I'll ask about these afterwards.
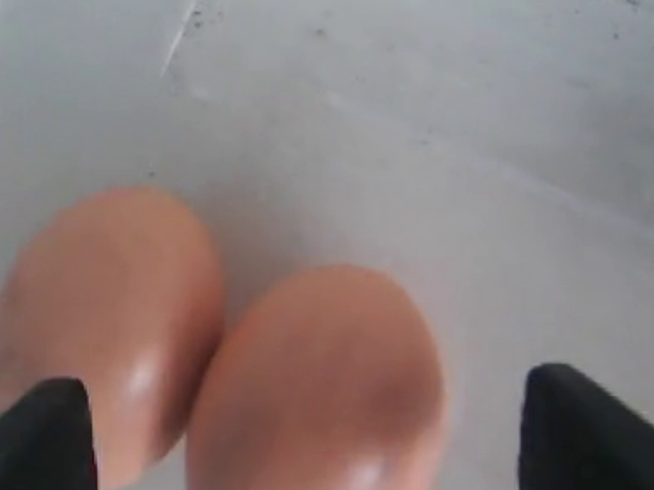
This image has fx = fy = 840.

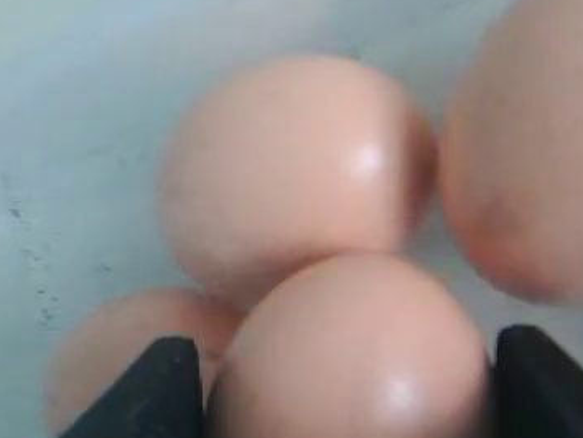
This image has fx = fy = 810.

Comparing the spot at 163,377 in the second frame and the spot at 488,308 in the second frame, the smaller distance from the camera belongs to the spot at 163,377 in the second frame.
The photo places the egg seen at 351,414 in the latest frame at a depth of 0.094 m.
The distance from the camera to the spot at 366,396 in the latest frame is 0.095 m.
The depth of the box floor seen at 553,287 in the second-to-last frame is 0.161 m.
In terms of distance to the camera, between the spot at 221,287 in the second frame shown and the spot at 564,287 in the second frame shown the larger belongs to the spot at 221,287 in the second frame shown.
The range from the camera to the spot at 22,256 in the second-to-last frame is 0.146 m.
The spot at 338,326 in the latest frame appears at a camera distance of 0.099 m.
